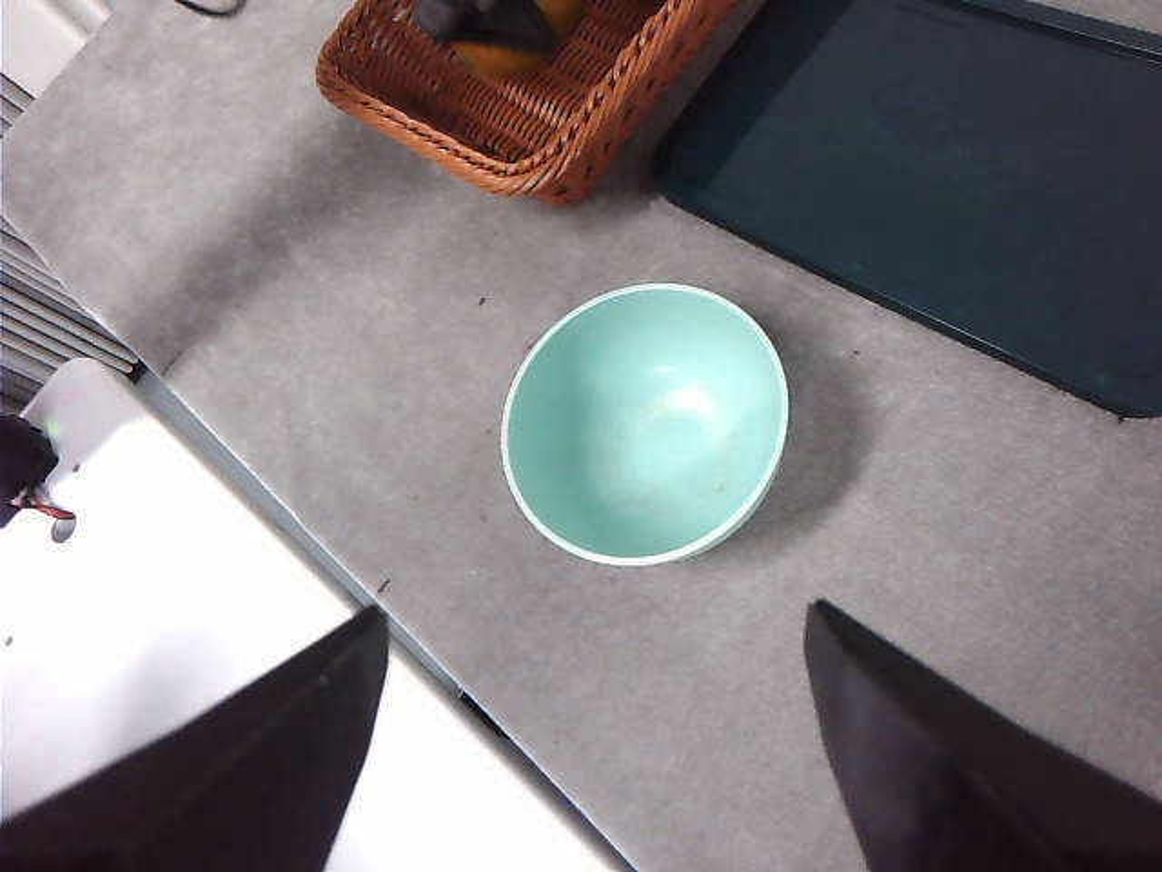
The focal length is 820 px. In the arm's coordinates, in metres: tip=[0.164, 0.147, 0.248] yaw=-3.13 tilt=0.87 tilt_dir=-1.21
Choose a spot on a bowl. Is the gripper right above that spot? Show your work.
Bowl: at (643, 427)
Going straight down, the gripper lands at: (811, 742)
Gap right in the picture ≈ -0.061 m
Gap up in the picture ≈ 0.138 m
Picture right, in the arm's axes = (cos(yaw), sin(yaw)) = (cos(-3.13), sin(-3.13)) = (-1.000, -0.012)
Picture up, in the arm's axes = (-sin(yaw), cos(yaw)) = (0.012, -1.000)
Move = gap right × picture right + gap up × picture up = -0.061 × (-1.000, -0.012) + 0.138 × (0.012, -1.000) = (0.063, -0.137) m
New position = tip + move = (0.164, 0.147) + (0.063, -0.137) = (0.227, 0.010) m
Length of the move = √(0.063² + (-0.137)²) = 0.151 m
Lined up (within 0.02 m)? 0.151 ≥ 0.02, so no
